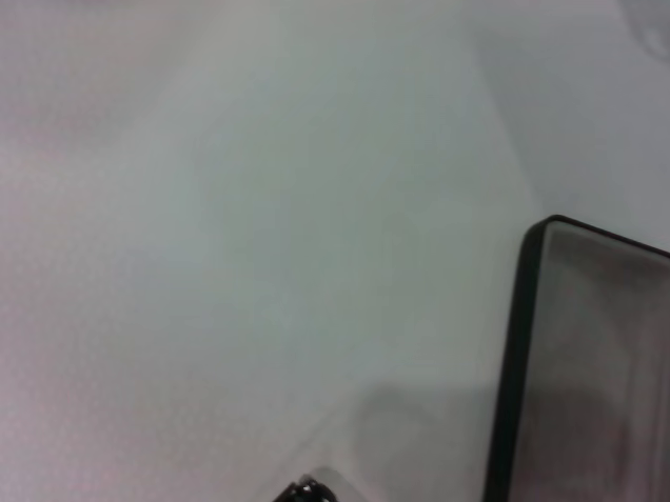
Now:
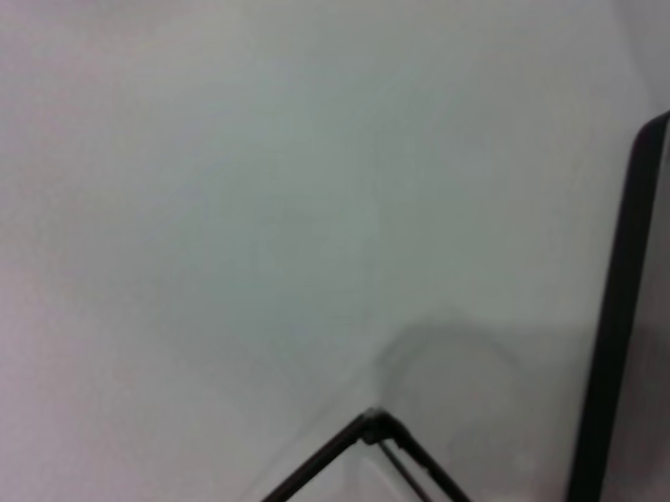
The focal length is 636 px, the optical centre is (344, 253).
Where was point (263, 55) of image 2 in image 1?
[208, 167]
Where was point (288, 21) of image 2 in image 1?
[230, 138]
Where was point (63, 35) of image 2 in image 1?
[30, 154]
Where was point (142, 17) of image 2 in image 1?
[101, 138]
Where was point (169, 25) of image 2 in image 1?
[124, 144]
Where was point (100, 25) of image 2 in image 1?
[63, 145]
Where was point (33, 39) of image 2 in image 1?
[3, 158]
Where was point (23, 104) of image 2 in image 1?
out of view
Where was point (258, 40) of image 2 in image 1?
[204, 155]
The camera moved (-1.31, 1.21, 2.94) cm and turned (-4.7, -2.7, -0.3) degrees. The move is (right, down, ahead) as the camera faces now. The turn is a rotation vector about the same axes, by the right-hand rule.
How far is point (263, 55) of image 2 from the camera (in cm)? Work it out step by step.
Same point in image 1: (208, 167)
Lens distortion: small
Without the rotation = (208, 167) rotated by (4.7, 2.7, 0.3) degrees = (238, 114)
Shift in y = 114 - 55 = 59 px
Pixels from centre = 114 - 253 = -139 px
Depth = (focal length * move down - pixels from centre * move ahead) / shift = (636 * 1.21 - (-139) * 2.94) / 59 = (769.56 - (-408.66)) / 59 = 1178.22 / 59 = 20.0 cm
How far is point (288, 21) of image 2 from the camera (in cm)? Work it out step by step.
Same point in image 1: (230, 138)
Lens distortion: small
Without the rotation = (230, 138) rotated by (4.7, 2.7, 0.3) degrees = (260, 84)
Shift in y = 84 - 21 = 63 px
Pixels from centre = 84 - 253 = -169 px
Depth = (focal length * move down - pixels from centre * move ahead) / shift = (636 * 1.21 - (-169) * 2.94) / 63 = (769.56 - (-496.86)) / 63 = 1266.42 / 63 = 20.1 cm
